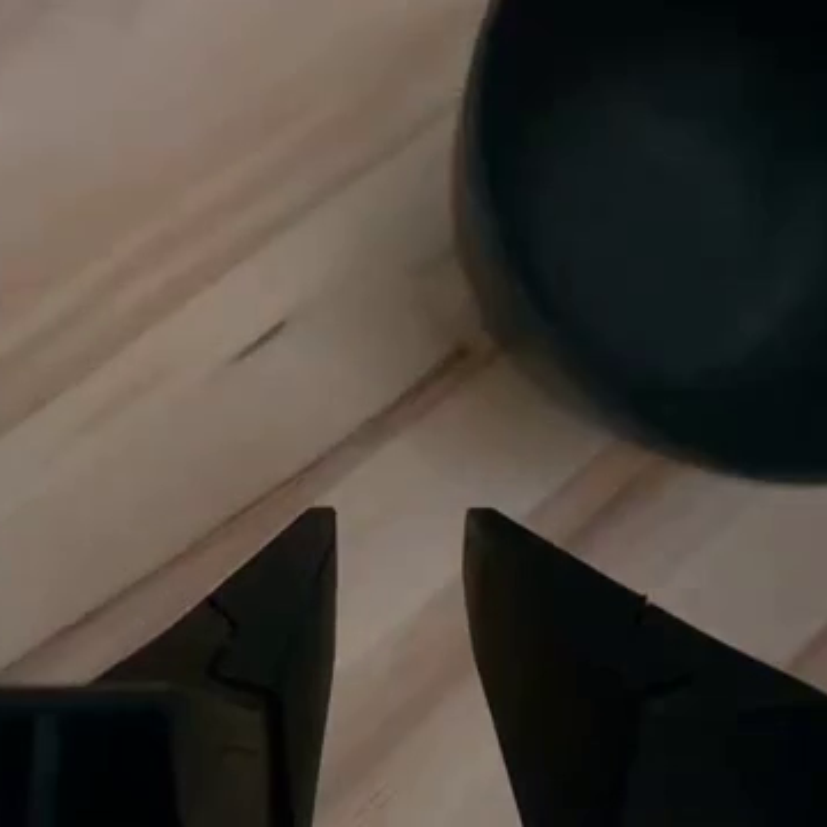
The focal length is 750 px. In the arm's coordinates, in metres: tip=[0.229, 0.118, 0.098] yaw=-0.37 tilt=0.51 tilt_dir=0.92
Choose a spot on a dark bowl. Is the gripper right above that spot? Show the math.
Dark bowl: pixel (759, 171)
Where the gripper would land: (317, 538)
Error right in the image ≈ 0.127 m
Error up in the image ≈ 0.107 m
Image right, in the arm's axes = (cos(yaw), sin(yaw)) = (cos(-0.37), sin(-0.37)) = (0.932, -0.362)
Image up, in the arm's axes = (-sin(yaw), cos(yaw)) = (0.362, 0.932)
Move = error right * image right + error up * image up = 0.127 * (0.932, -0.362) + 0.107 * (0.362, 0.932) = (0.157, 0.054) m
New position = tip + move = (0.229, 0.118) + (0.157, 0.054) = (0.386, 0.172) m
Distance to move = sqrt(0.157^2 + 0.054^2) = 0.166 m
Lined up (within 0.02 m)? 0.166 >= 0.02, so no
